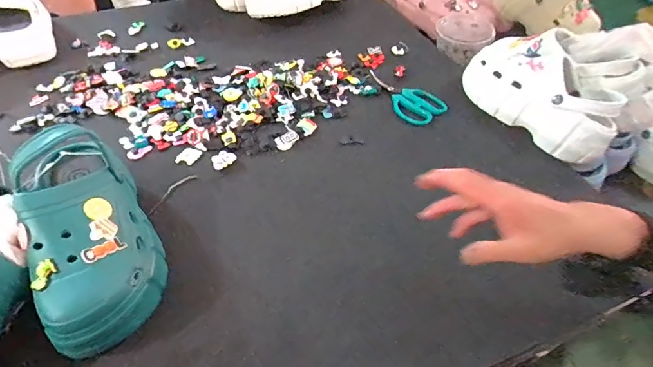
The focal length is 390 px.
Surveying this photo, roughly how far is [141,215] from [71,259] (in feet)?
0.303

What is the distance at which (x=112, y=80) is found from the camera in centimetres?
70.9

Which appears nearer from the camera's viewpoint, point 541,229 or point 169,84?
point 541,229

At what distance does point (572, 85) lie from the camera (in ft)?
2.094

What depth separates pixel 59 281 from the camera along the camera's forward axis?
0.359 m

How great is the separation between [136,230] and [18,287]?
4.44 inches

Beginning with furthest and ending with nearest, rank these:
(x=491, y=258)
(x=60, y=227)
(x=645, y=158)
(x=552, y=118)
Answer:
(x=645, y=158) → (x=552, y=118) → (x=60, y=227) → (x=491, y=258)

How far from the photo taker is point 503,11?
3.449ft

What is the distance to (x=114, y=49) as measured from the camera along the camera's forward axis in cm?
78.8

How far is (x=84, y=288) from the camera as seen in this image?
0.363 metres

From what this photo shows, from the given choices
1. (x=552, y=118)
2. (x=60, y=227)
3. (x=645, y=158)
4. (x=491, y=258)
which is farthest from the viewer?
(x=645, y=158)

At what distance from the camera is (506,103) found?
0.630 metres

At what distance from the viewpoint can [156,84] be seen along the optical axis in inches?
27.50

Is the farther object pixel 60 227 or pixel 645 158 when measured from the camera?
pixel 645 158

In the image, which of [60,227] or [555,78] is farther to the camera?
[555,78]

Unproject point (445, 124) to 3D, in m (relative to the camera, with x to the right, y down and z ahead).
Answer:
(0.205, -0.102, 0.673)

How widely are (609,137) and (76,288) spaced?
2.297 ft

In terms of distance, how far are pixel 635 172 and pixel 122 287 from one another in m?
0.794

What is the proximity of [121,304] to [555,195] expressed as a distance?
25.98 inches

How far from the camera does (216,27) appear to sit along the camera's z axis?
88.0 cm

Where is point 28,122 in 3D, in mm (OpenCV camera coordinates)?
(-483, -100, 630)

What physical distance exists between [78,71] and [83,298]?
53.1 cm

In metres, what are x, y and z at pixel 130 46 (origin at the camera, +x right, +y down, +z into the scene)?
(-0.406, -0.285, 0.807)
